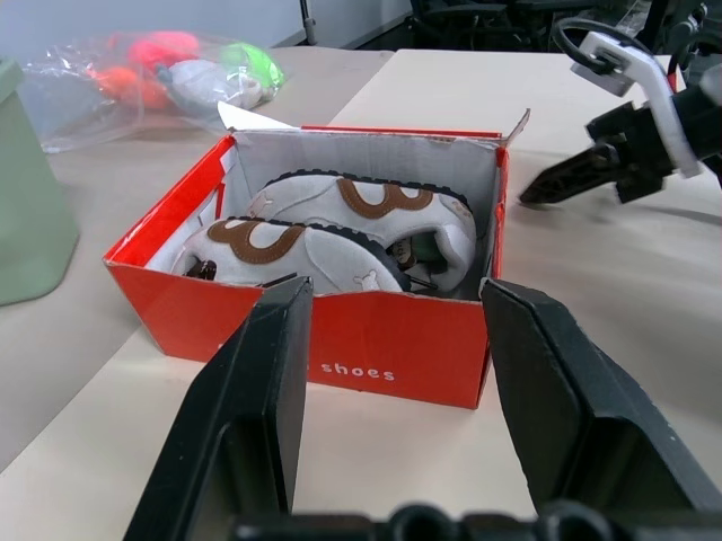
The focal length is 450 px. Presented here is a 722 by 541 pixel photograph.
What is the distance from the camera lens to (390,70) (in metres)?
0.615

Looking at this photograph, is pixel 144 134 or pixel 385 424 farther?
pixel 144 134

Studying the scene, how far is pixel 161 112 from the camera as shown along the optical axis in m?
0.481

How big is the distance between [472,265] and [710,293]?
0.153 m

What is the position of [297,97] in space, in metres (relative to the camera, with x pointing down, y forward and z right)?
(-0.221, 0.562, -0.078)

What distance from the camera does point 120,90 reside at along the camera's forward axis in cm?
48.2

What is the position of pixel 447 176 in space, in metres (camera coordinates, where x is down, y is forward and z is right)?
(-0.061, 0.285, 0.056)

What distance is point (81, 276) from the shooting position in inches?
13.28

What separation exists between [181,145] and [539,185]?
366mm

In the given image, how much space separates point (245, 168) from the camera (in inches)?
12.31

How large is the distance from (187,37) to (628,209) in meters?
0.524

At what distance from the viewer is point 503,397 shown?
8.8 cm

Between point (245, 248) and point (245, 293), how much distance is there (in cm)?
3.7

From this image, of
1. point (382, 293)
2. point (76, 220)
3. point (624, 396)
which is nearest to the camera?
point (624, 396)

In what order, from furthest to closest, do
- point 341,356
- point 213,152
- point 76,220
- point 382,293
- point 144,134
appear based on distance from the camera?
point 144,134 → point 76,220 → point 213,152 → point 341,356 → point 382,293

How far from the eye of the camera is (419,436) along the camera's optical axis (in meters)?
0.223

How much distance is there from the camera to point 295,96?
56.6 cm

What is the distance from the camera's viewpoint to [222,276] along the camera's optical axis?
23.3 centimetres

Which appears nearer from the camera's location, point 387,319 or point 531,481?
point 531,481

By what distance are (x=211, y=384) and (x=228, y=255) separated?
0.576ft

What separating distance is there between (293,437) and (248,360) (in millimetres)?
16

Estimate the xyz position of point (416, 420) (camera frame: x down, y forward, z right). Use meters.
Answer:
(0.077, 0.229, 0.030)

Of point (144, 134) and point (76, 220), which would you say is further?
point (144, 134)
